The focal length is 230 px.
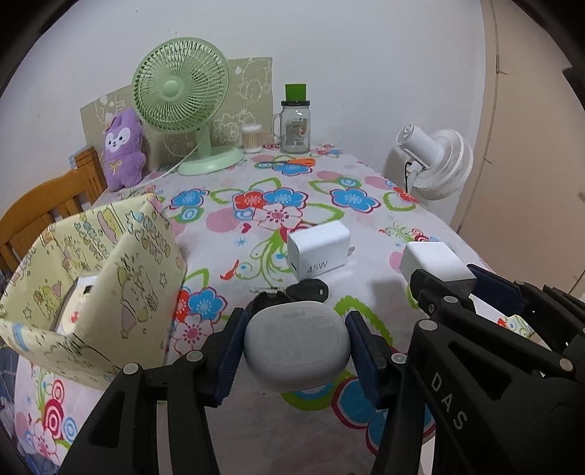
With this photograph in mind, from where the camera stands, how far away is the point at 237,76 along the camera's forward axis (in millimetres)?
459

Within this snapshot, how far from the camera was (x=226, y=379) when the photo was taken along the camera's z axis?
7.5 centimetres

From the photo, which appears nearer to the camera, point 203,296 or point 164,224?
point 164,224

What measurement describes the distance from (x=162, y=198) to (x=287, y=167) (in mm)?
268

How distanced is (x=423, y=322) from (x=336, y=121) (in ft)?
2.404

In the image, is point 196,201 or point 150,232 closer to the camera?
point 150,232

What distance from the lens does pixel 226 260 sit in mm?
245

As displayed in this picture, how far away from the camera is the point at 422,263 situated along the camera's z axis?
0.410 feet

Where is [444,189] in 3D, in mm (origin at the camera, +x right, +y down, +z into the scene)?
(484, -216, 587)

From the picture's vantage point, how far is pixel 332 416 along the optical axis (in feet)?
0.416

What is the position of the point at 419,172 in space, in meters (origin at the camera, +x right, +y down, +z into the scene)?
(0.435, -0.290, 0.661)

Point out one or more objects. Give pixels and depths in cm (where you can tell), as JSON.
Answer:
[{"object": "green fan", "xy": [182, 98], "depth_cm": 30.5}, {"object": "open yellow patterned box", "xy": [98, 277]}, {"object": "grey rounded earbud case", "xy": [297, 341], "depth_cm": 9.7}]

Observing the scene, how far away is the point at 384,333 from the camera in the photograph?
0.576 feet

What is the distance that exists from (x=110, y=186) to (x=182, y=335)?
53.9 centimetres

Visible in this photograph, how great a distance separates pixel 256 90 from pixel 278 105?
8.2 cm

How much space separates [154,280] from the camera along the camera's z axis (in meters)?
0.155

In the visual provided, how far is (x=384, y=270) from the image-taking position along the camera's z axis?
0.232 meters

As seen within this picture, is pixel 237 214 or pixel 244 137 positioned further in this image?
pixel 244 137
